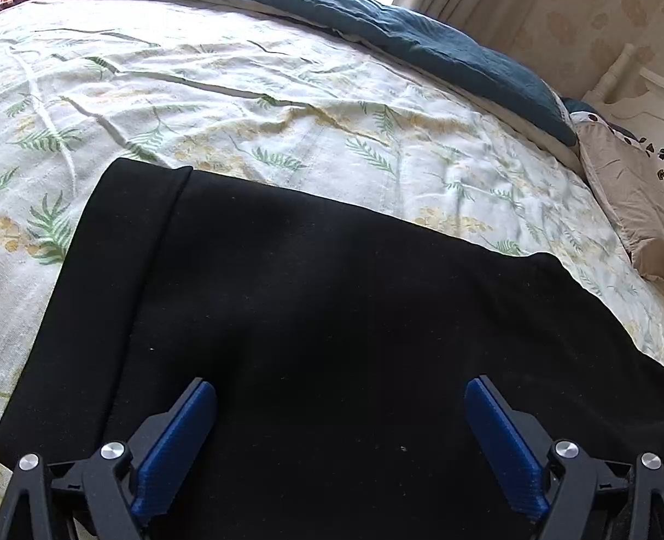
Input: Judge whether pixel (371, 414) lies more than 7cm away from the camera. (Y/N)
Output: Y.
Input: At what distance from the camera does pixel (303, 374) appear? Use a full sentence.
Output: Pixel (303, 374) sits 12.1cm from the camera.
Input: How much distance separates the camera from pixel (156, 482)? Use a full sentence.
Output: Judging by eye, pixel (156, 482) is 6.1cm from the camera.
Input: What's the distance from my viewpoint to pixel (295, 467)? Use a full sentence.
Output: The distance from the camera to pixel (295, 467) comes out to 9.8cm.
Input: Along the viewing direction, how far away is pixel (253, 510)? Use a full sentence.
Output: Pixel (253, 510) has a depth from the camera of 8.4cm.
Input: Answer this for the image: pixel (181, 55) closer to the camera than pixel (499, 379)? (Y/N)
Output: N.
